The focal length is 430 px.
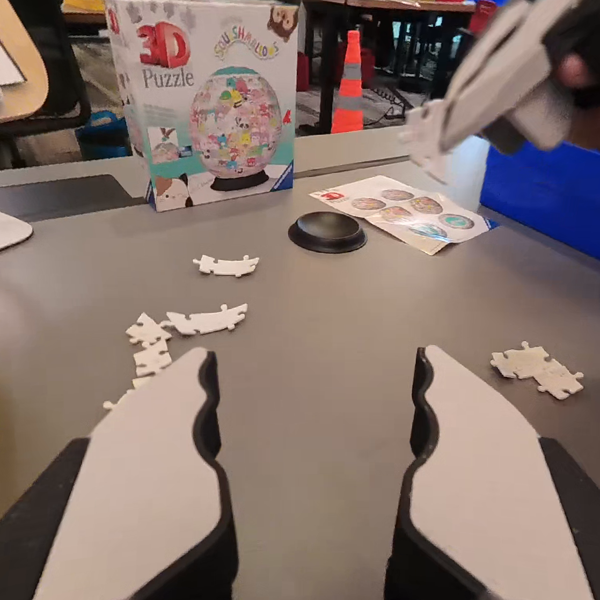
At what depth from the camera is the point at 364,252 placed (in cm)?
49.2

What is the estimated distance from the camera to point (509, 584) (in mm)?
55

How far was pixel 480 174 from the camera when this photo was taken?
0.742 metres

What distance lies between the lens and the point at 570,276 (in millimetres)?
468

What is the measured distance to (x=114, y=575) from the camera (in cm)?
5.9

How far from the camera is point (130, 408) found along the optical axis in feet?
0.318

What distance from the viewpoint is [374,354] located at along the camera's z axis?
345 mm

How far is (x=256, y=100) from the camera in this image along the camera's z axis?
55.9 cm

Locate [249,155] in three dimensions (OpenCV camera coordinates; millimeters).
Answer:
(-61, -168, 586)

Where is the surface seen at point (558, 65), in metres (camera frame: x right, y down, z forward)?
(0.124, -0.107, 0.226)

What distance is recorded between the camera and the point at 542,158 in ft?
1.738
